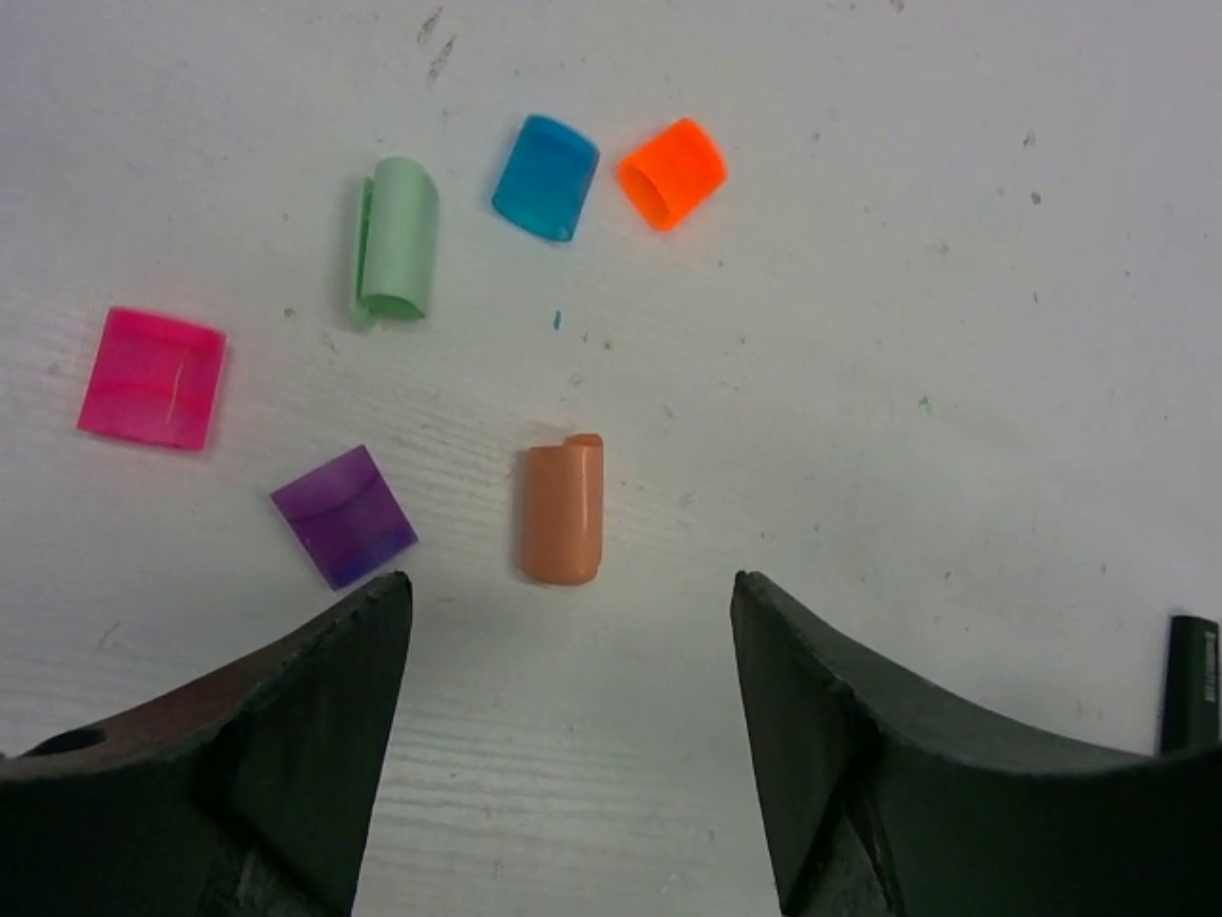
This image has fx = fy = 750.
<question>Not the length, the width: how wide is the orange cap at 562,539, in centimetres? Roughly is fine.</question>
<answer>2 cm</answer>
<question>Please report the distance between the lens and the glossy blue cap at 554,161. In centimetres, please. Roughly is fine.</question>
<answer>22 cm</answer>
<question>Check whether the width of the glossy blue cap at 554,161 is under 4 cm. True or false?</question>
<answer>True</answer>
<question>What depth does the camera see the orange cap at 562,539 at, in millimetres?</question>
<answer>211 mm</answer>
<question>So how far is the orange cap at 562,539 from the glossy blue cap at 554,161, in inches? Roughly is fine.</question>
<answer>4 in</answer>
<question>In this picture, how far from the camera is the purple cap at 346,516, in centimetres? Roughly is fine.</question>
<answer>19 cm</answer>
